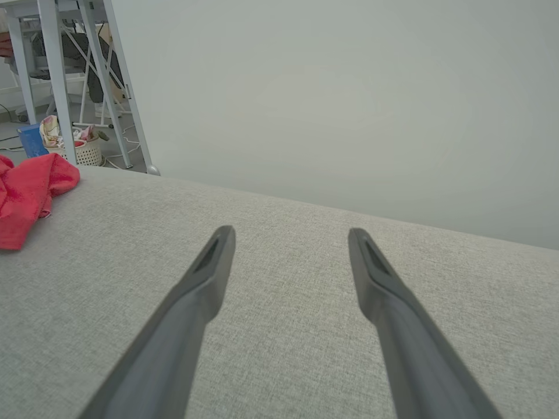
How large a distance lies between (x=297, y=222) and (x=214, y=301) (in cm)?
24.4

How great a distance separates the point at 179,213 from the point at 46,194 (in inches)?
6.98

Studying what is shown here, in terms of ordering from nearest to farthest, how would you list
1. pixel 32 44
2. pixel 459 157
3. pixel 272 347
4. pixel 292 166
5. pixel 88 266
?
pixel 272 347 → pixel 88 266 → pixel 459 157 → pixel 292 166 → pixel 32 44

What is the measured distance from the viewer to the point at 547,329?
0.644ft

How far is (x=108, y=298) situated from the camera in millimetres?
221

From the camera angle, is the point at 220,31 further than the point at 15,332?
Yes

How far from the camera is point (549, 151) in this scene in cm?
39.1

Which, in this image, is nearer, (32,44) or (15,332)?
(15,332)

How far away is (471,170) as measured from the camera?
448mm

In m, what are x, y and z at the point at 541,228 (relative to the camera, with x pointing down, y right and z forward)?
(0.031, 0.418, 0.442)

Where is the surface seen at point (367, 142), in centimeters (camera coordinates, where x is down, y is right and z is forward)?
(-11.8, 15.4, 50.0)

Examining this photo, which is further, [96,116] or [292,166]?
[96,116]

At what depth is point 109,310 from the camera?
0.696 ft

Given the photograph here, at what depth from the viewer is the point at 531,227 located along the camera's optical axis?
0.447m

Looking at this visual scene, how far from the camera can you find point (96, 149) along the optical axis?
4.632 feet

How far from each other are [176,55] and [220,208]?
428 millimetres

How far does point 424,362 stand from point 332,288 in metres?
0.173

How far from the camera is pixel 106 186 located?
41.1 centimetres

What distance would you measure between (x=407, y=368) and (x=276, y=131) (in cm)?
54.5

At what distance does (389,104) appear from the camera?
0.456 m

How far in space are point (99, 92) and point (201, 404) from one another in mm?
2651

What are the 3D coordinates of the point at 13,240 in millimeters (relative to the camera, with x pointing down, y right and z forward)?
(31, -261, 273)

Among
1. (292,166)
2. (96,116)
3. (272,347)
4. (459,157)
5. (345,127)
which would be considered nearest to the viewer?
(272,347)
